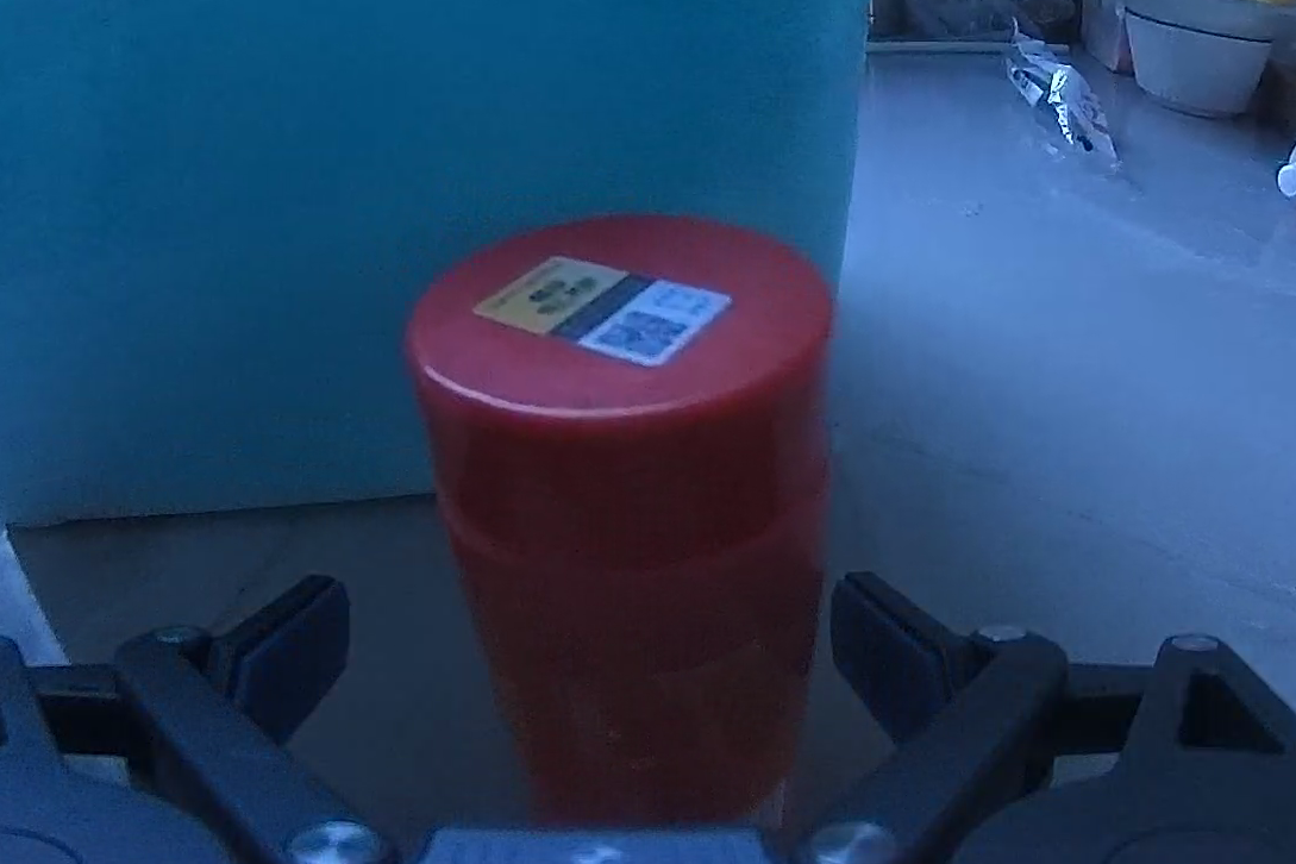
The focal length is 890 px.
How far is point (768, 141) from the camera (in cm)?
17.0
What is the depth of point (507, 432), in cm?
7.9
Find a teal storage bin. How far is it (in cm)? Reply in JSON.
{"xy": [344, 150], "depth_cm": 16.2}
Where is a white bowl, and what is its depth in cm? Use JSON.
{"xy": [1201, 55], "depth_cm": 43.5}
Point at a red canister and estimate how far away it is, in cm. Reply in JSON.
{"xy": [624, 531], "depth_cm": 8.2}
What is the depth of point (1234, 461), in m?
0.203
